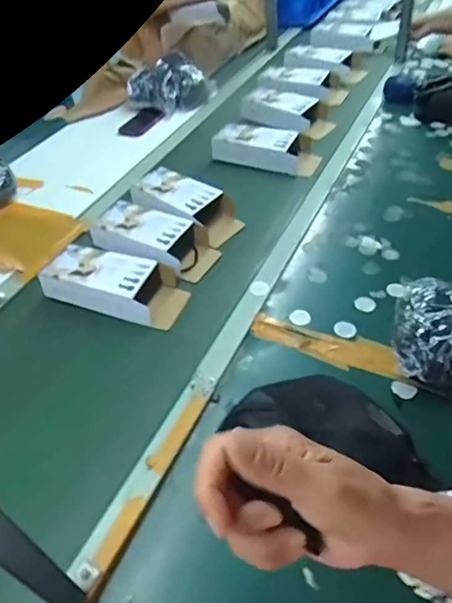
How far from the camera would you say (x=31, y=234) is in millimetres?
1026

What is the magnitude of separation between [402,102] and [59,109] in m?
1.009

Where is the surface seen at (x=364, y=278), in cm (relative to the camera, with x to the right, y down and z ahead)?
(25.0, -4.1, 87.4)

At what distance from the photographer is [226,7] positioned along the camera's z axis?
158.8 centimetres

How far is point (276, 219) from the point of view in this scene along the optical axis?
1039 millimetres

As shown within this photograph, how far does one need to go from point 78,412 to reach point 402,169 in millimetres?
875

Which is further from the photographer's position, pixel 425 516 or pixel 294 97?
pixel 294 97

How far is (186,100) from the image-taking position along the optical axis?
1.418m

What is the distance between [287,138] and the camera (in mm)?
1142

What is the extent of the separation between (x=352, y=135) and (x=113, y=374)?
0.864 m

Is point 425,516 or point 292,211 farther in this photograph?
point 292,211

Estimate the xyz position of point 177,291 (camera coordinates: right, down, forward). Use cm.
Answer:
(-8.7, -1.9, 87.6)

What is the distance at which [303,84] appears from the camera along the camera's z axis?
1.295 m

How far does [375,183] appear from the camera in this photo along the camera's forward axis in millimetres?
1075

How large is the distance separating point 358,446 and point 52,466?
1.343 feet

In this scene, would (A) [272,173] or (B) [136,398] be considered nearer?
(B) [136,398]

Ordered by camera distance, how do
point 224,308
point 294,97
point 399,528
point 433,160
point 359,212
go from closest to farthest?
point 399,528, point 224,308, point 359,212, point 433,160, point 294,97

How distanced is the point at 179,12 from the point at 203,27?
1.559 feet

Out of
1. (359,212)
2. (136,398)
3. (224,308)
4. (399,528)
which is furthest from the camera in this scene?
(359,212)

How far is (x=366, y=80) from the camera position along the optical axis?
4.889 ft

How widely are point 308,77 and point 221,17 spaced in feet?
1.718

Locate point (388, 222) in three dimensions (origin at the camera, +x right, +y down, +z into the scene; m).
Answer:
(0.339, -0.164, 1.010)

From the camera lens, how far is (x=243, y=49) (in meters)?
1.710
